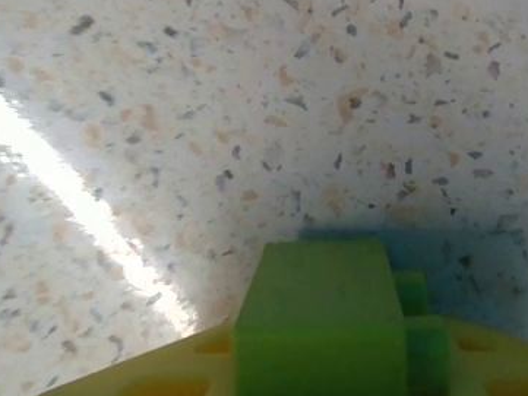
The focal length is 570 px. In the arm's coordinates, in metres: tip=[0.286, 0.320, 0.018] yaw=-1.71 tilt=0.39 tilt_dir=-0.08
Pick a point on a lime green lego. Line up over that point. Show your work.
Lime green lego: pixel (312, 339)
Spot straight below the gripper: (344, 345)
Gap right in the image ~ -0.003 m
Gap up in the image ~ 0.014 m
Image right, in the arm's axes = (cos(yaw), sin(yaw)) = (cos(-1.71), sin(-1.71)) = (-0.139, -0.990)
Image up, in the arm's axes = (-sin(yaw), cos(yaw)) = (0.990, -0.139)
Move = gap right * image right + gap up * image up = -0.003 * (-0.139, -0.990) + 0.014 * (0.990, -0.139) = (0.014, 0.001) m
Target = tip + move = (0.286, 0.320) + (0.014, 0.001) = (0.300, 0.321) m
Length of the move = sqrt(0.014**2 + 0.001**2) = 0.014 m
Lined up to begin with (within 0.02 m)? 0.014 < 0.02, so yes
